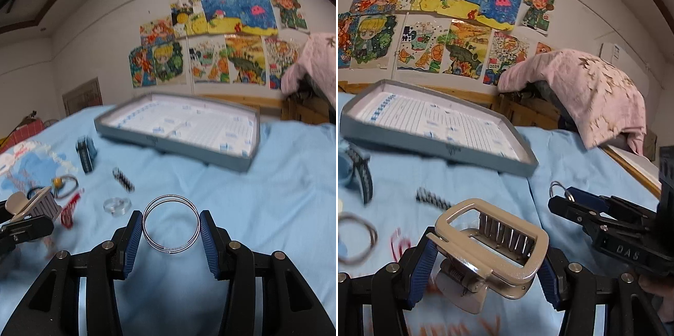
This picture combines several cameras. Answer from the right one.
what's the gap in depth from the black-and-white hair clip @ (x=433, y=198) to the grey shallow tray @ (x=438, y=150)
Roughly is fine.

~37 mm

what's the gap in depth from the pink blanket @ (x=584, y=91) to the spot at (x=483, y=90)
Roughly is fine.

~586 mm

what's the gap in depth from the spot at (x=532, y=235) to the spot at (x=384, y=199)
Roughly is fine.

~89 mm

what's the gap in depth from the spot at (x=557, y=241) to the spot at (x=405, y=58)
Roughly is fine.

~633 mm

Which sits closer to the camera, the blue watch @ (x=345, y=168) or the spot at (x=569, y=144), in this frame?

the blue watch @ (x=345, y=168)

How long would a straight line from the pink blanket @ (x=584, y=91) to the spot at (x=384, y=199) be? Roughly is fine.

~617 mm

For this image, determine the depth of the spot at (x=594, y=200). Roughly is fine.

~204 mm

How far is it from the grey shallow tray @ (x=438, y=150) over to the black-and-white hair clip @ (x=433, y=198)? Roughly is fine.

~74 mm

